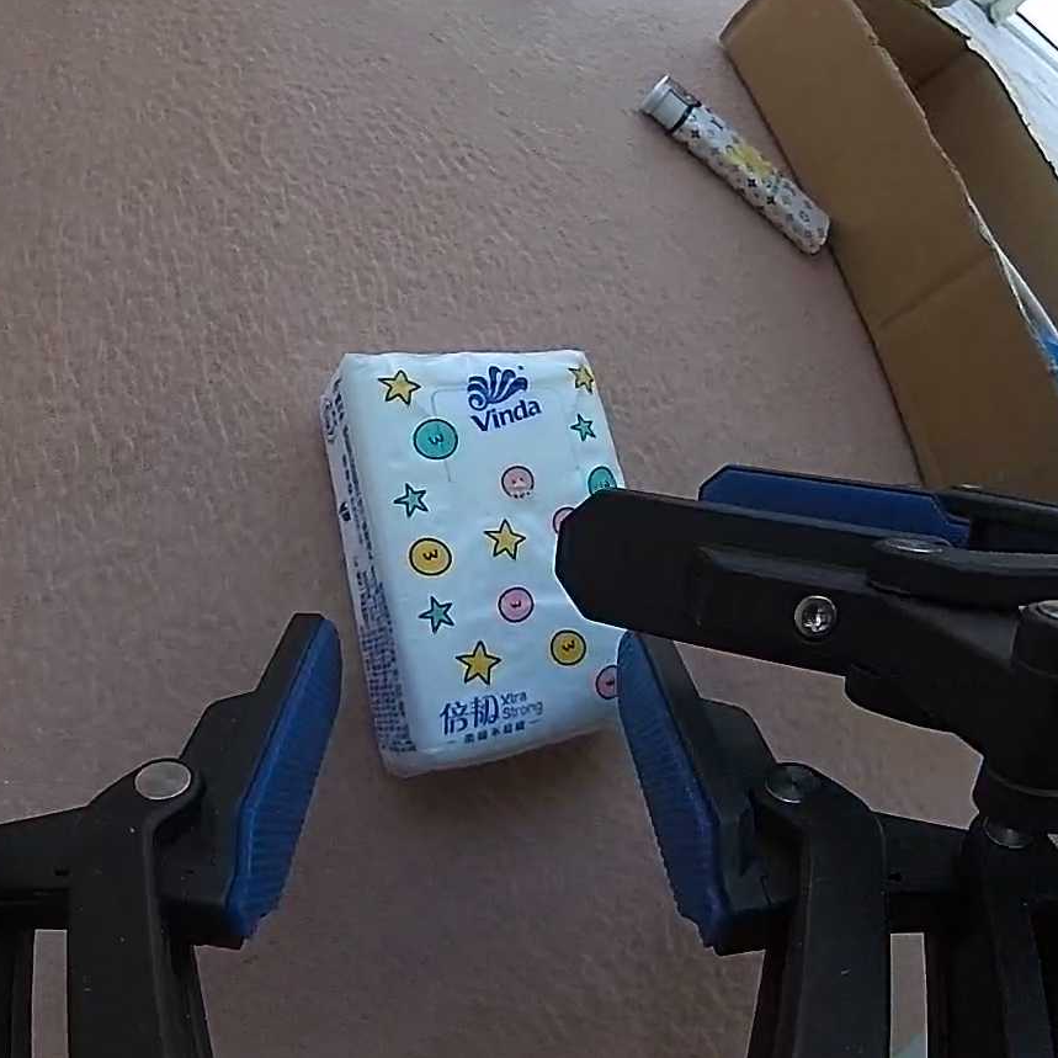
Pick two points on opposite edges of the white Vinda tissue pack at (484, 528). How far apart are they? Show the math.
Actual span: about 7.6 cm
Opposite edges: (456, 354), (521, 752)
Span in the image = sqrt((521 - 456)^2 + (752 - 354)^2) = 403 px
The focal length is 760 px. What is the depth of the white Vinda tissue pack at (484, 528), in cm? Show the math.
Depth = focal length * actual span / span in the image = 760 * 7.6 / 403 = 14.3 cm
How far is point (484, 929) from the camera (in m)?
0.132
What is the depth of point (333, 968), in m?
0.118
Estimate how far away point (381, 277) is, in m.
0.182
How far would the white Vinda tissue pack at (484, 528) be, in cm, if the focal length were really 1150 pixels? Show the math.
Depth = focal length * actual span / span in the image = 1150 * 7.6 / 403 = 21.7 cm
